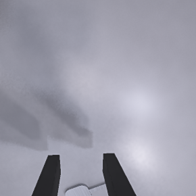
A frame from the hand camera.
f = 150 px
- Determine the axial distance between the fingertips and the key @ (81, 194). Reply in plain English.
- Only counting the approach direction, the key @ (81, 194) is forward of the fingertip plane by 23mm.
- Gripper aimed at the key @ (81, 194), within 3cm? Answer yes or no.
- no
